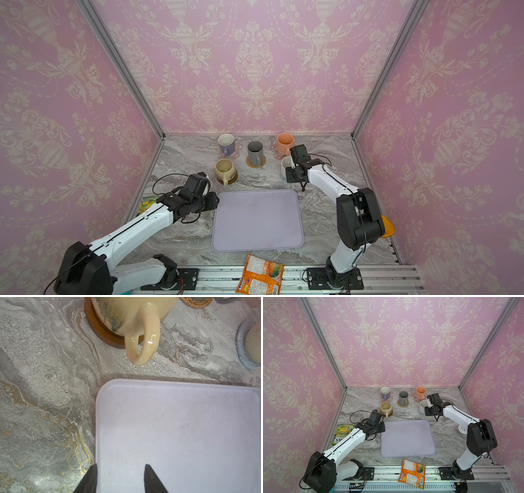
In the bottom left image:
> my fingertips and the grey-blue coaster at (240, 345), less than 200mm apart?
No.
